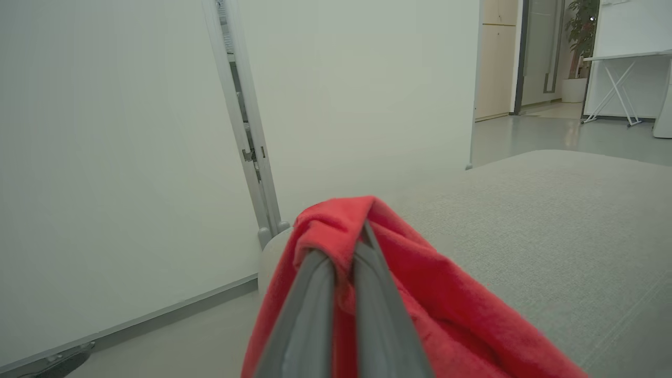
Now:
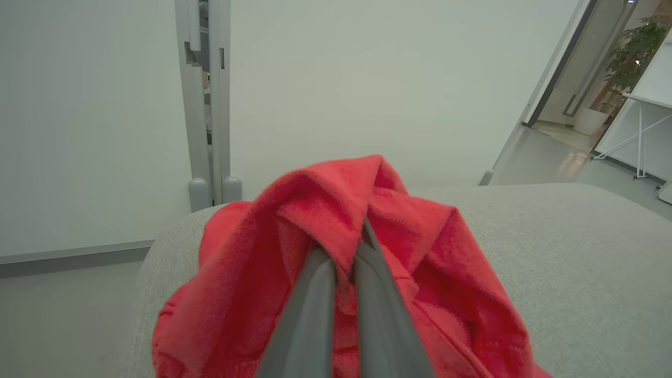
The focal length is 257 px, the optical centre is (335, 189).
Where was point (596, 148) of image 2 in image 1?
[584, 112]
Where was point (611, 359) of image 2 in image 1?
[497, 232]
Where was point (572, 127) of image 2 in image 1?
[560, 100]
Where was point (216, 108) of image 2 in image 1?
[265, 181]
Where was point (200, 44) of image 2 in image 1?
[249, 148]
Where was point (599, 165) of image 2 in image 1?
[593, 126]
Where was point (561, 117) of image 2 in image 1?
[544, 96]
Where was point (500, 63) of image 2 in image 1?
[436, 91]
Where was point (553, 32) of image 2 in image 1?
[467, 57]
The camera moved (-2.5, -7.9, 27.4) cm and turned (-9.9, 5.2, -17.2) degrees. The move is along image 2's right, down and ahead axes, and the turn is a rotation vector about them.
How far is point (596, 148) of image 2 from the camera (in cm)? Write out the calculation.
Same point in image 1: (584, 112)
Lens distortion: too large to triangulate
Depth: about 257.1 cm
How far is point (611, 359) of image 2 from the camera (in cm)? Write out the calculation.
Same point in image 1: (497, 232)
Lens distortion: too large to triangulate
Depth: about 21.0 cm
